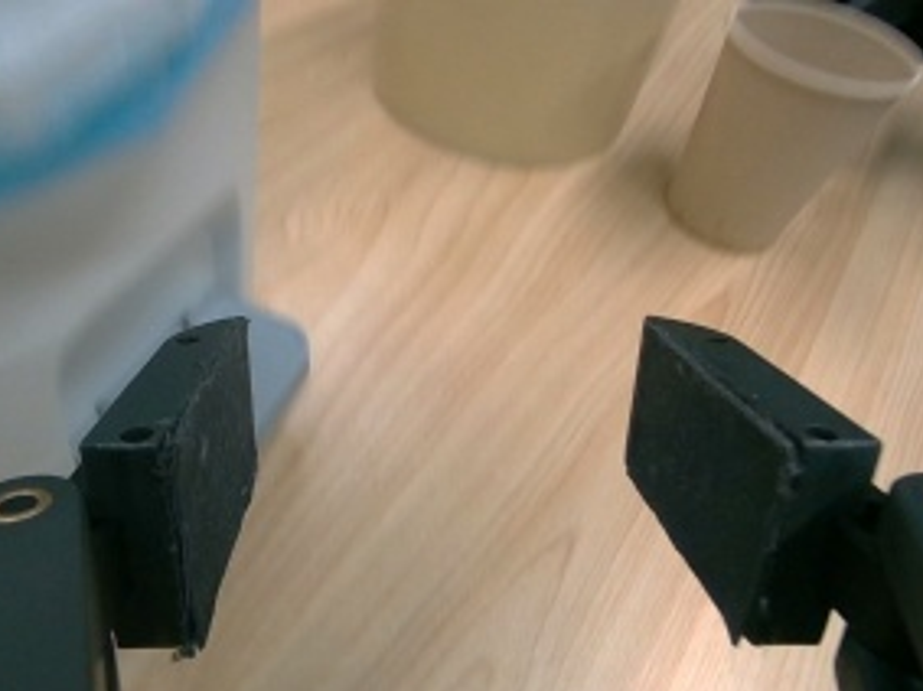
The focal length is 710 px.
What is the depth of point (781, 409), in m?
0.081
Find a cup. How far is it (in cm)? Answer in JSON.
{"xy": [823, 57], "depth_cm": 29.1}
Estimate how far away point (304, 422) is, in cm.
22.9
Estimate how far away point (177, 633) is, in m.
0.081
